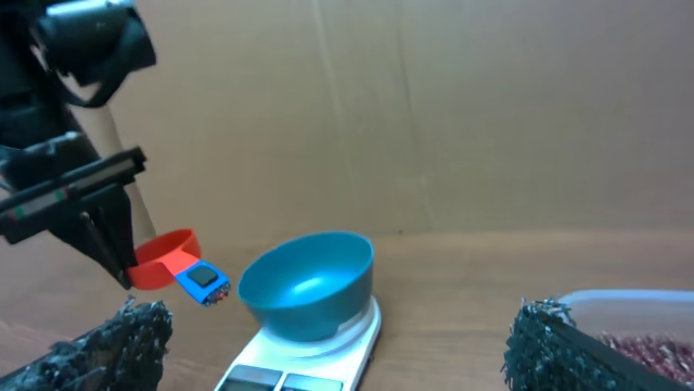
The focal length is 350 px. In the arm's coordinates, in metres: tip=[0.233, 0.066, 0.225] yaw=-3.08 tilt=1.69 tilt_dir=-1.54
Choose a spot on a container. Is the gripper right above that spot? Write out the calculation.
Container: pixel (635, 310)
Going straight down, the gripper lands: below the image
Gap right in the image ≈ 0.218 m
Gap up in the image ≈ 0.177 m
Image right, in the arm's axes = (cos(yaw), sin(yaw)) = (cos(-3.08), sin(-3.08)) = (-0.998, -0.062)
Image up, in the arm's axes = (-sin(yaw), cos(yaw)) = (0.062, -0.998)
Move = gap right × image right + gap up × image up = 0.218 × (-0.998, -0.062) + 0.177 × (0.062, -0.998) = (-0.207, -0.190) m
Goal = tip + move = (0.233, 0.066) + (-0.207, -0.190) = (0.026, -0.124) m
Length of the move = √((-0.207)² + (-0.190)²) = 0.281 m
Lined up (within 0.02 m)? 0.281 ≥ 0.02, so no
